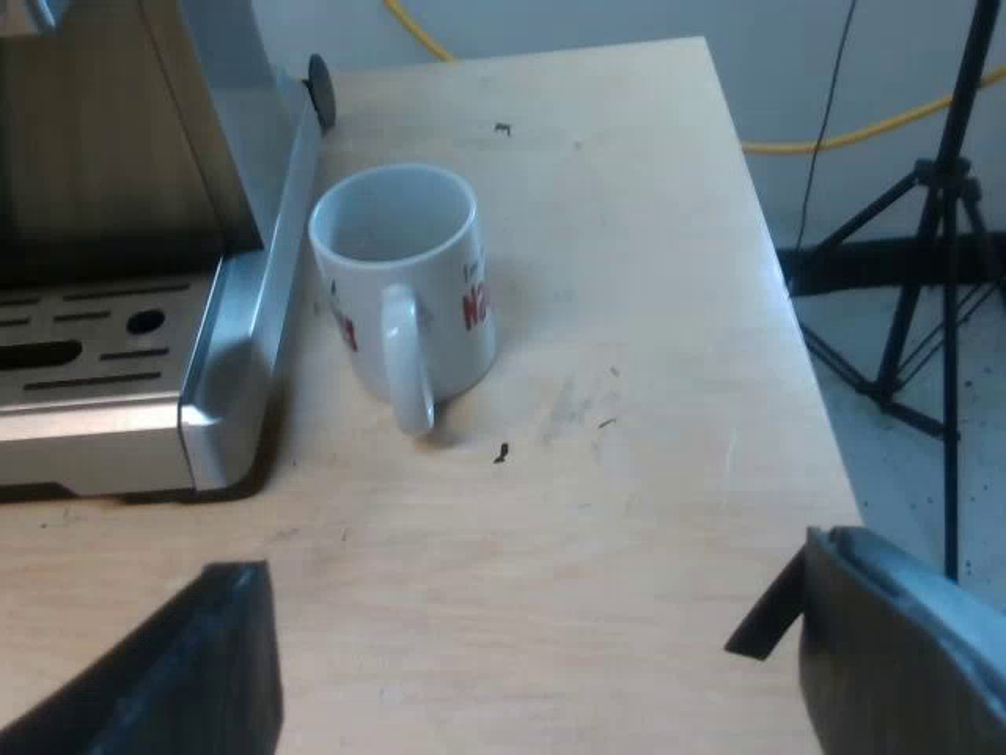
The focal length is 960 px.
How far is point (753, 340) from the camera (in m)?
0.51
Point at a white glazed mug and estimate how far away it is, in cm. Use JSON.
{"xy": [401, 283], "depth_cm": 44.1}
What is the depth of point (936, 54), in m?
1.26
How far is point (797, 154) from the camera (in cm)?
137.0
